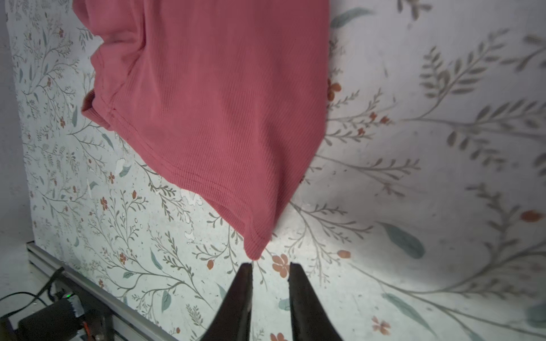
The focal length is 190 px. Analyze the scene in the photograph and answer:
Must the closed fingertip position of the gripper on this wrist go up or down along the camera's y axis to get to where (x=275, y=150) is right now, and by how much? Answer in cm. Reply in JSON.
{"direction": "up", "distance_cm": 6.0}

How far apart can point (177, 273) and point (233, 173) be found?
142 millimetres

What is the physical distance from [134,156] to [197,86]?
14.1cm

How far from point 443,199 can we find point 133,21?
266 millimetres

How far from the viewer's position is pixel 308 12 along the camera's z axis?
4.56 inches

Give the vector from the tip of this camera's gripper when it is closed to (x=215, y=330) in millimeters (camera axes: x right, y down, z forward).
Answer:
(-16, -4, -37)

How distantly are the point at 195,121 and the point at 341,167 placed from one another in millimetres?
118

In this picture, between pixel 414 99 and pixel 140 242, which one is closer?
pixel 414 99

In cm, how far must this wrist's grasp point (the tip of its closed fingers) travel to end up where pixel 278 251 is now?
5.6

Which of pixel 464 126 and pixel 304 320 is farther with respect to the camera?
pixel 464 126

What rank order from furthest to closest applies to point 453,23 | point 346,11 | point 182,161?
1. point 182,161
2. point 346,11
3. point 453,23

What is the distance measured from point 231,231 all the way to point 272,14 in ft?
0.51

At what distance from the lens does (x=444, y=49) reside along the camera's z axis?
0.311 feet

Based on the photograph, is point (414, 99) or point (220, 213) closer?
point (414, 99)

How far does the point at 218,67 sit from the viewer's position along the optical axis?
0.14m

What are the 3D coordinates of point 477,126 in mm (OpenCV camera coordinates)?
(100, -18, 92)

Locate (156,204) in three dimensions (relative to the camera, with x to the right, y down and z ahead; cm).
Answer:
(-13.0, 4.0, 21.6)

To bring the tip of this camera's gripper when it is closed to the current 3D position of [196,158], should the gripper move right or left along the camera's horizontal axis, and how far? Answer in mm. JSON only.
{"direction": "left", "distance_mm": 63}

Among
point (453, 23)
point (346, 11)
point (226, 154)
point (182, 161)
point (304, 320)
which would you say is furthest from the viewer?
point (182, 161)

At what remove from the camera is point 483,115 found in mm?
91

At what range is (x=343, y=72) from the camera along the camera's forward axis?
0.382ft

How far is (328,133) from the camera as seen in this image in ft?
0.41

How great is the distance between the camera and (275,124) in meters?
0.12

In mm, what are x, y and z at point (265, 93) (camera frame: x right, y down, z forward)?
(-4, -43, 122)

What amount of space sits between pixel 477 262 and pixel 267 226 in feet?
0.38

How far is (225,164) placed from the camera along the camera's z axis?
151mm

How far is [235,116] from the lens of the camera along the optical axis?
0.14 metres
